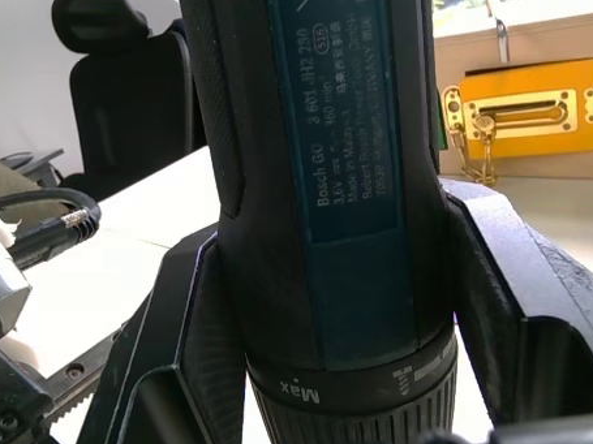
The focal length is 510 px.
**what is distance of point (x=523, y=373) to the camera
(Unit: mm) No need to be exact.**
61 millimetres

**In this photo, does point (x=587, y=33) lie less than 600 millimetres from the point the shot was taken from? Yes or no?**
yes

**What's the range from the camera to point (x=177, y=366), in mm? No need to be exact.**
61 millimetres

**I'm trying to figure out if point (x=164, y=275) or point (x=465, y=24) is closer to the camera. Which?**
point (x=164, y=275)

